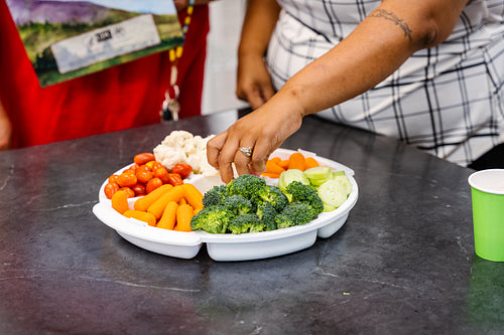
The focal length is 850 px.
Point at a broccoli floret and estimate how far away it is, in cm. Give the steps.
Pixel: (212, 219)
Edges: (191, 223), (232, 215)
Span in the image = √((232 - 191)² + (223 - 215)²) = 42 px
Real span ≈ 5.2 cm
Depth = focal length · real span / span in the image = 850 · 5.2 / 42 = 105.2 cm
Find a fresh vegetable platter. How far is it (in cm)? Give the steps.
Pixel: (226, 239)
Edges: (105, 223), (347, 217)
Span in the image = √((347 - 105)² + (223 - 217)²) = 242 px
Real span ≈ 30.4 cm
Depth = focal length · real span / span in the image = 850 · 30.4 / 242 = 106.8 cm
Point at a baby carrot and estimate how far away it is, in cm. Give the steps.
Pixel: (150, 197)
Edges: (135, 208), (170, 185)
Span in the image = √((170 - 135)² + (208 - 185)²) = 42 px
Real span ≈ 5.6 cm
Depth = focal length · real span / span in the image = 850 · 5.6 / 42 = 113.3 cm
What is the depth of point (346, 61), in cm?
120.9
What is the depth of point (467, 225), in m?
1.162
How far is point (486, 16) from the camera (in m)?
1.407
